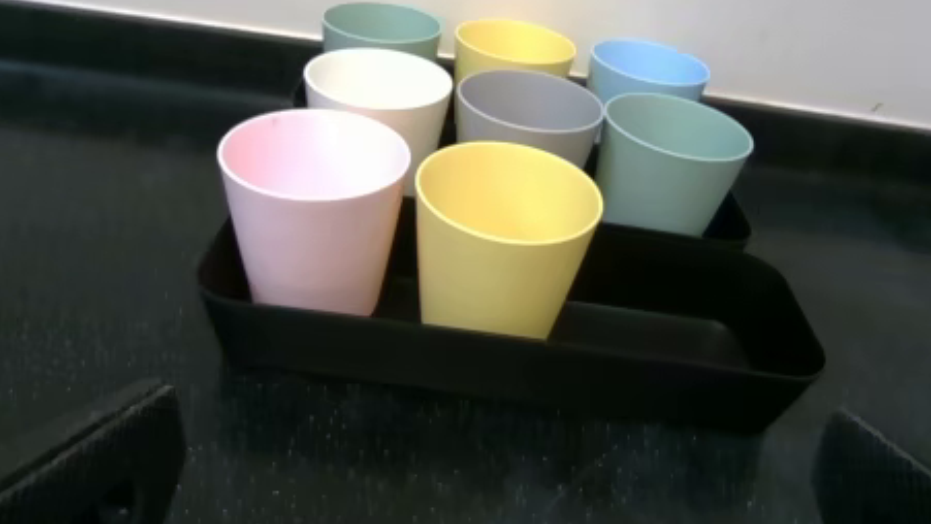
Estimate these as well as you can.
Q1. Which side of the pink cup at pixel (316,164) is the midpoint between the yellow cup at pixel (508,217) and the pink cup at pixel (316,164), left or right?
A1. Right.

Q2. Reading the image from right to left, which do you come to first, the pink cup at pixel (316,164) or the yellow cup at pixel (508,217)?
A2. The yellow cup.

